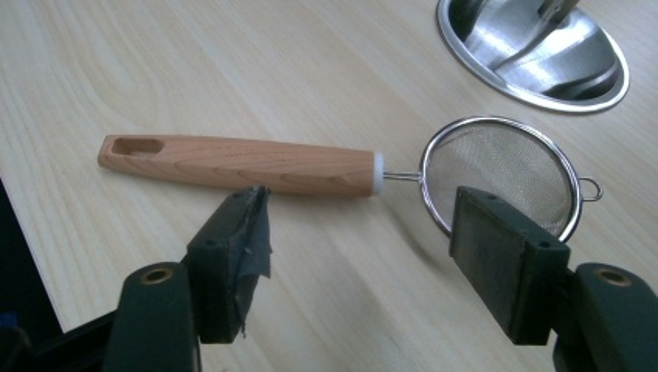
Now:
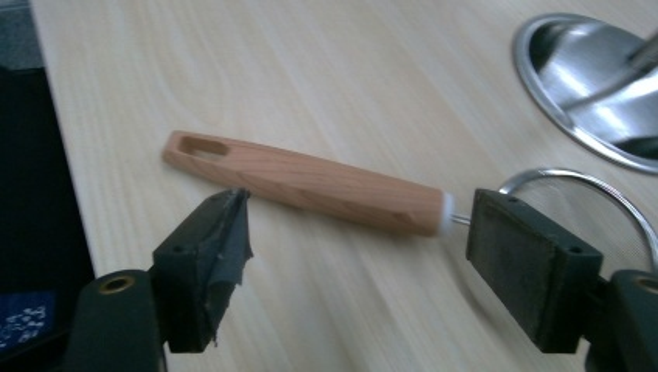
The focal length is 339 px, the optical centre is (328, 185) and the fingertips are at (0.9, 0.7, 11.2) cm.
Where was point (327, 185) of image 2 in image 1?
[261, 161]
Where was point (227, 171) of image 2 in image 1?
[164, 164]
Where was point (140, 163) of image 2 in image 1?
[78, 172]
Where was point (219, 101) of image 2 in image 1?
[152, 103]
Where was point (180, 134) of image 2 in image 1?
[114, 137]
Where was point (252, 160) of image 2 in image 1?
[187, 150]
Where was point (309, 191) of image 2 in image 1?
[245, 170]
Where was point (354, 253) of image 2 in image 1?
[301, 224]
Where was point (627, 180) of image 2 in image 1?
[553, 122]
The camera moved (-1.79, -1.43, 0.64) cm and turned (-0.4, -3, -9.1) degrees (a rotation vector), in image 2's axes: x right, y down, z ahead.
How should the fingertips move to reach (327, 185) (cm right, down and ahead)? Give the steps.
Same point in image 1: (261, 161)
Lens distortion: small
With the camera's turn undone = (261, 161) rotated by (0.4, 3, 9.1) degrees = (284, 150)
Parallax in x = 284 - 327 = -43 px
Pixels from centre = 284 - 328 = -44 px
Depth = (focal length * move right - pixels from centre * move ahead) / parallax = (339 * (-1.79) - (-44) * 0.64) / (-43) = (-606.81 - (-28.16)) / (-43) = -578.65 / (-43) = 13.5 cm
Right of the camera = (x - centre x) * depth / focal length = (327 - 328) * 13.5 / 339 = 0.0 cm
Down from the camera = (y - centre y) * depth / focal length = (185 - 185) * 13.5 / 339 = 0.0 cm
From the fingertips = (right, down, depth) - fingertips = (0.0, 0.0, 13.5) - (0.9, 0.7, 11.2) = (-0.9, -0.7, 2.3) cm
Is that point where the fingertips would close? no
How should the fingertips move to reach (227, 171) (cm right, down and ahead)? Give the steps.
Same point in image 1: (164, 164)
Lens distortion: small
With the camera's turn undone = (164, 164) rotated by (0.4, 3, 9.1) degrees = (191, 138)
Parallax in x = 191 - 227 = -36 px
Pixels from centre = 191 - 328 = -137 px
Depth = (focal length * move right - pixels from centre * move ahead) / parallax = (339 * (-1.79) - (-137) * 0.64) / (-36) = (-606.81 - (-87.68)) / (-36) = -519.13 / (-36) = 14.4 cm
Right of the camera = (x - centre x) * depth / focal length = (227 - 328) * 14.4 / 339 = -4.3 cm
Down from the camera = (y - centre y) * depth / focal length = (171 - 185) * 14.4 / 339 = -0.6 cm
From the fingertips = (right, down, depth) - fingertips = (-4.3, -0.6, 14.4) - (0.9, 0.7, 11.2) = (-5.2, -1.3, 3.2) cm
Is that point where the fingertips would close? no
